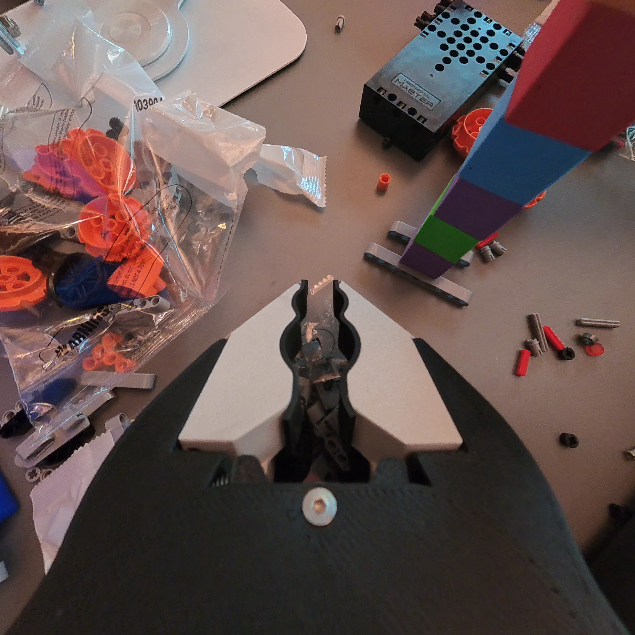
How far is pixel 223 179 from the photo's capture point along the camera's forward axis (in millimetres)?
148

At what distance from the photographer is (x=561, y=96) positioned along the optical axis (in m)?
0.063

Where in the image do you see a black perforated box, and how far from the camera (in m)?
(441, 76), 0.177 m

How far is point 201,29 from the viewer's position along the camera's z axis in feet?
0.689

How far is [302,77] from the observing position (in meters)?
0.206

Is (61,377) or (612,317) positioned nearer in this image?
(61,377)

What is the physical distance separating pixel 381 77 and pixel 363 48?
65 millimetres

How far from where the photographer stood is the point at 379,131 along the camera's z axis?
0.196 metres

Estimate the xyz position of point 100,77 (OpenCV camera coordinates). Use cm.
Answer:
(-11.3, -12.5, 14.4)

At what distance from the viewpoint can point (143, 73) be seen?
170 mm

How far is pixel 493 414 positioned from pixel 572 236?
187 millimetres

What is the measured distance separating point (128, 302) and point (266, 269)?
79 mm

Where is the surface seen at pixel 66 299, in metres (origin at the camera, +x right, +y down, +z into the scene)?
(-0.136, -0.010, 0.152)

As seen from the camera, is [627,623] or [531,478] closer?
[531,478]

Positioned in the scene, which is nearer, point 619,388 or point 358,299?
point 358,299

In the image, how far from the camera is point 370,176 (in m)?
0.191

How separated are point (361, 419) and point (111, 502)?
5.3 cm

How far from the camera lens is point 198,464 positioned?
0.060 m
